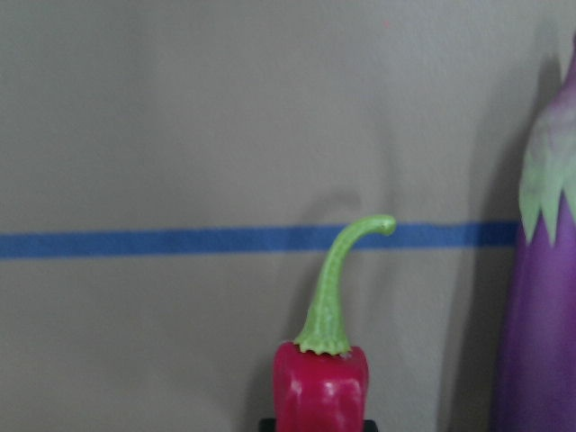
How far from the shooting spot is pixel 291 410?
0.119 meters

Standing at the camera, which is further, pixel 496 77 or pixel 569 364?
pixel 496 77

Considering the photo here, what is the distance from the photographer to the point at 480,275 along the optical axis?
0.543ft

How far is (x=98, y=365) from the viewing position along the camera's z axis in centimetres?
16.5

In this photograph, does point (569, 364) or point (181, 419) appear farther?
point (181, 419)

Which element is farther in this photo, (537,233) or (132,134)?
(132,134)

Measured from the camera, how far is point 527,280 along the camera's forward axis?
143mm

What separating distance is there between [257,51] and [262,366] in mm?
124

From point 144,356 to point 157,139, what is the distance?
0.283 ft

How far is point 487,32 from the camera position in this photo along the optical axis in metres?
0.164

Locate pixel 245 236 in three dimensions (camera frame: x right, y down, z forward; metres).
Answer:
(-0.017, 0.007, 0.165)

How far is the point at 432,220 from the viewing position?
165 mm

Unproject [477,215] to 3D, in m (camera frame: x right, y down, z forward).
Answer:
(0.075, -0.001, 0.165)

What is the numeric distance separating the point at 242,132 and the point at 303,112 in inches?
1.00

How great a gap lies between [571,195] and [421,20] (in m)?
0.086

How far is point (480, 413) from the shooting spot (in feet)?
0.545

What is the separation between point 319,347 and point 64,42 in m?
0.149

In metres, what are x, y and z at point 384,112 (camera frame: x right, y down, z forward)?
(0.038, -0.041, 0.165)

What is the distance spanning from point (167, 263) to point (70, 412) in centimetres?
7.1

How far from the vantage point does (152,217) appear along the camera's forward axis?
0.164m

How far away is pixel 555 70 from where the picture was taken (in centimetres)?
16.4
